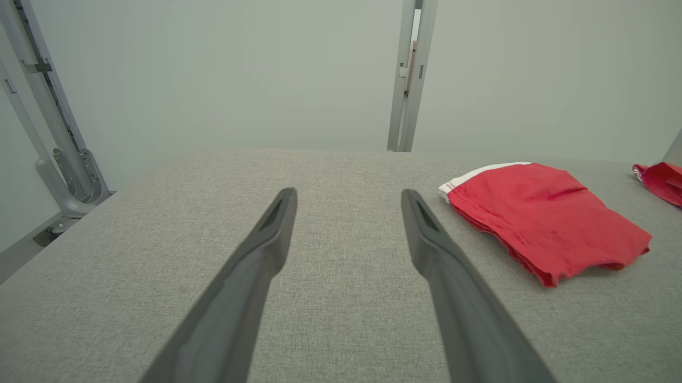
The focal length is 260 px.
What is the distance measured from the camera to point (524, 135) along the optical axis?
0.813 meters

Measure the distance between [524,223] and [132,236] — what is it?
1.378ft

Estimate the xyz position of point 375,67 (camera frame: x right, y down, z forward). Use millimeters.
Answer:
(97, -321, 729)

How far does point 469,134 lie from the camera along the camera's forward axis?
0.811m

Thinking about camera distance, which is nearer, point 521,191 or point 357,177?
point 521,191

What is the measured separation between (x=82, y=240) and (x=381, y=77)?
717 mm

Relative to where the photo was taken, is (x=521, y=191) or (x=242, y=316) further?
(x=521, y=191)

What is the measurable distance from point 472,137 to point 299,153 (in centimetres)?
59.6

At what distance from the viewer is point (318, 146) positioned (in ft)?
2.762

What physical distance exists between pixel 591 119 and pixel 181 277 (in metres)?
1.119

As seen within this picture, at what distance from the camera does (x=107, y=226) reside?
0.306m

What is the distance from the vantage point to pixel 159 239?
0.925 ft

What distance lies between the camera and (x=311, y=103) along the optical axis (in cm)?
77.6

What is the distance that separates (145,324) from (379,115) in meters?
0.726

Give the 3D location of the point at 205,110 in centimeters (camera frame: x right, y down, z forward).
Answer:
(-40.7, -21.7, 78.2)

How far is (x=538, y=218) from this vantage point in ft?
0.858

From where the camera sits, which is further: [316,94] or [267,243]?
[316,94]

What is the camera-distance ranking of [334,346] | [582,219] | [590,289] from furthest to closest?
[582,219] > [590,289] > [334,346]

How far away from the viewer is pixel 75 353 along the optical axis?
18.2cm

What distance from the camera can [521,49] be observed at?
69.2 cm

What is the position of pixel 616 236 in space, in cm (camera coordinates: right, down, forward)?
(27.8, 5.5, 24.9)

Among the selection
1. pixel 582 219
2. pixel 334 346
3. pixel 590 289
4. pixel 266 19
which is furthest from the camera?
pixel 266 19

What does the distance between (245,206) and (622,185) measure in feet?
1.964
